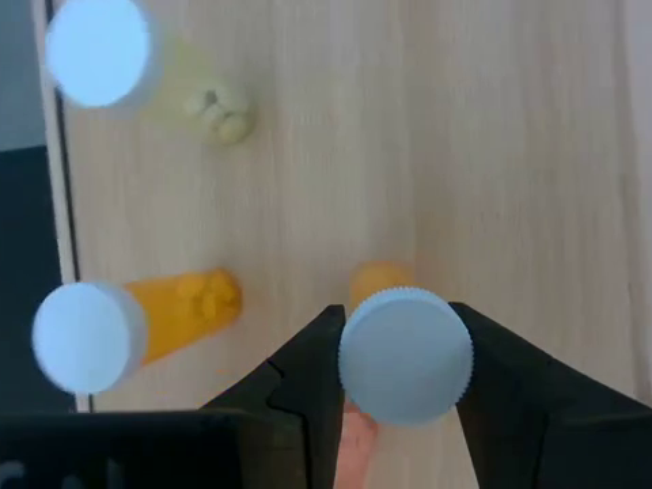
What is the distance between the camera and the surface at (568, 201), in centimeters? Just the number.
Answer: 13.4
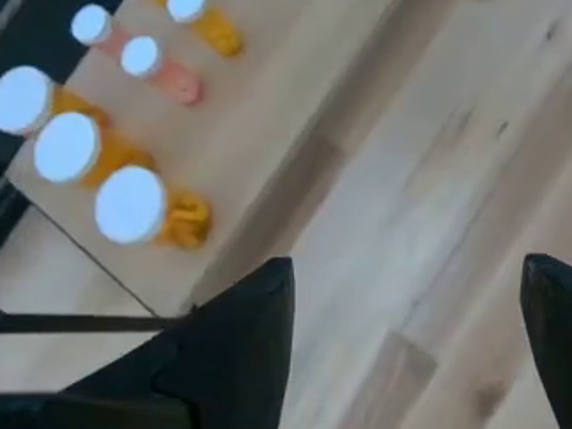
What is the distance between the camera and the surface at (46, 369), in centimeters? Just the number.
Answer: 48.3
